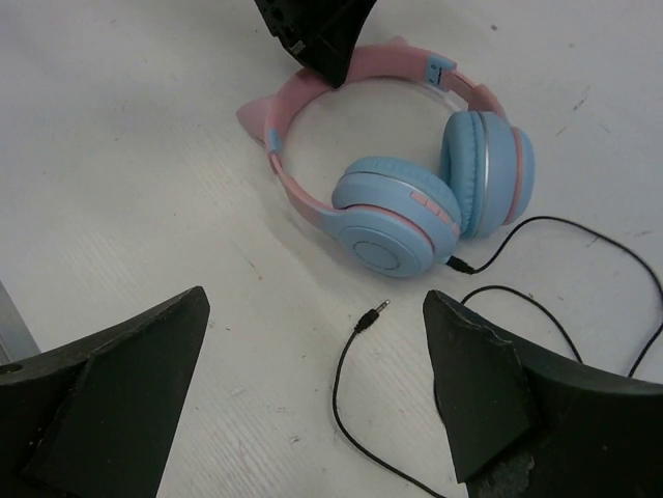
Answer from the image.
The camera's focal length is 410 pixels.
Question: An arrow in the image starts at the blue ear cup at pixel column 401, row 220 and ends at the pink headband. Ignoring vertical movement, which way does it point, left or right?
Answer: left

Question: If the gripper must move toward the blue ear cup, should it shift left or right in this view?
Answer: right

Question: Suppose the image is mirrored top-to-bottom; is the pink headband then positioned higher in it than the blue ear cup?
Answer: no

